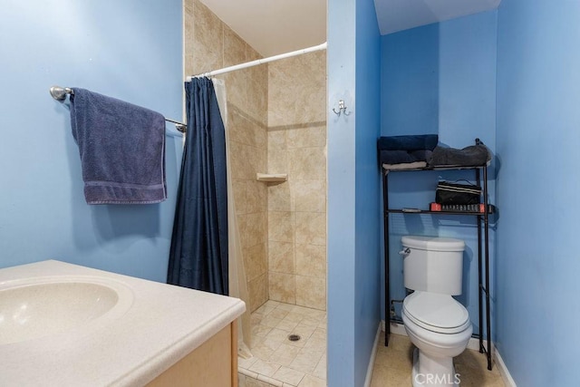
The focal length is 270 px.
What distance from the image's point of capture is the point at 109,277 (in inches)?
32.5

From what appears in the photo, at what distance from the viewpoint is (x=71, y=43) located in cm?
111

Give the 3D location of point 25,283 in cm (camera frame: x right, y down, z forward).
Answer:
(-79, 27, 80)

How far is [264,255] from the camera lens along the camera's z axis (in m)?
2.53

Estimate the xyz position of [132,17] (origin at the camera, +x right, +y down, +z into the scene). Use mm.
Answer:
(-803, -898, 1355)

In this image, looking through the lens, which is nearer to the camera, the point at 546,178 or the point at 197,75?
the point at 546,178

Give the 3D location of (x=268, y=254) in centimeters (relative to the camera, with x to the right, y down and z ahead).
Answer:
(-21, 59, 259)

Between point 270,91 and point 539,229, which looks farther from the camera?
point 270,91

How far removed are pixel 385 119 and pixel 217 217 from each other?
1.52 metres

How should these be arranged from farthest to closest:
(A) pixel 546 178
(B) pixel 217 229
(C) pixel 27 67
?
(B) pixel 217 229, (A) pixel 546 178, (C) pixel 27 67

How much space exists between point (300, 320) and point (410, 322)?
0.99m

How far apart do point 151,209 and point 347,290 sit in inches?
43.7

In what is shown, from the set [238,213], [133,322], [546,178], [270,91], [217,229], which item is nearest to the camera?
[133,322]

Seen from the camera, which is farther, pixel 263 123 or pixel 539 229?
pixel 263 123

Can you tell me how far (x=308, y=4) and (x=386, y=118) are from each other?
3.28 ft

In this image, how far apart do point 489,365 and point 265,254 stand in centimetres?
181

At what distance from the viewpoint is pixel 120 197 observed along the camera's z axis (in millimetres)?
1215

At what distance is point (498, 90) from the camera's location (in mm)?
1792

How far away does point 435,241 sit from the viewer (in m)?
1.83

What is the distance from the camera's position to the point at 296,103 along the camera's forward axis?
8.04ft

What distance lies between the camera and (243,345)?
1.70 metres

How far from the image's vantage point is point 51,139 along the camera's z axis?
1.05 metres

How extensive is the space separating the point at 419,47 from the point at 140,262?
241 cm
